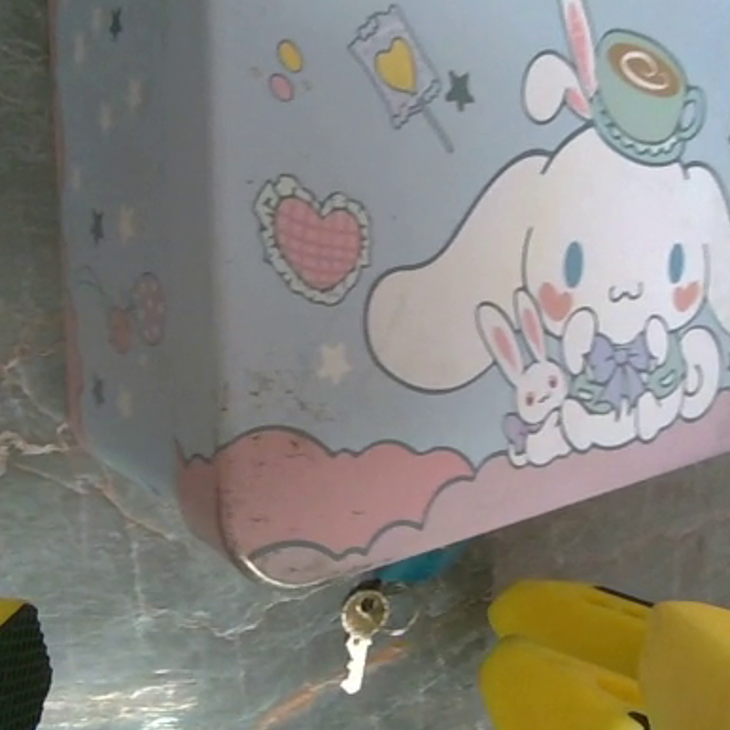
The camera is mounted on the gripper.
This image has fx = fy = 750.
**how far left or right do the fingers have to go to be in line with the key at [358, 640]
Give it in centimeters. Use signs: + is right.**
0.5

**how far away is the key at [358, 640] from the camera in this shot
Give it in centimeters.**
21.4

